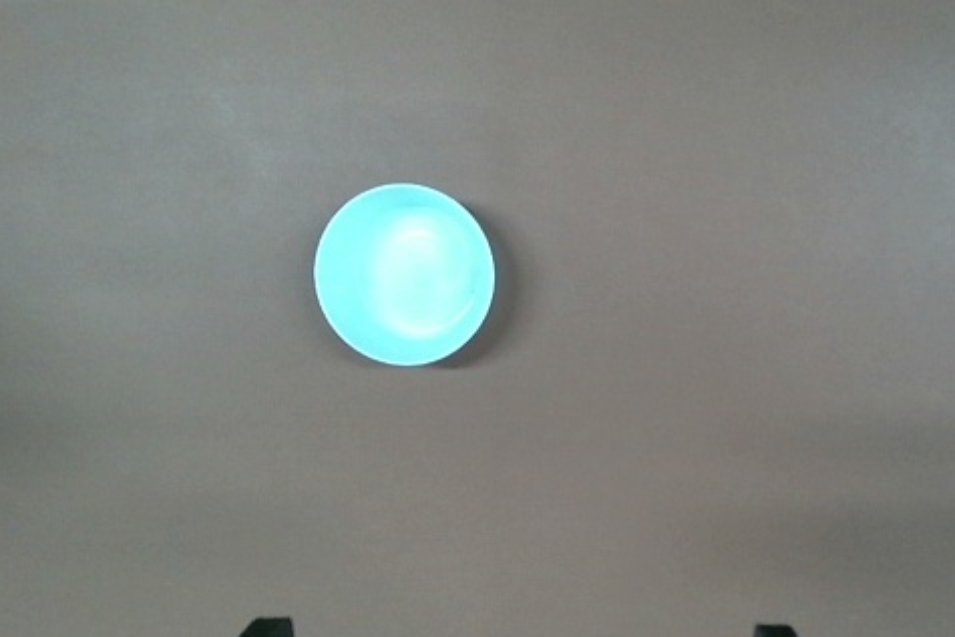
**Question:** Tell me how wide the blue bowl is. (Unit: centimeters)
**Answer:** approximately 12.0 centimeters

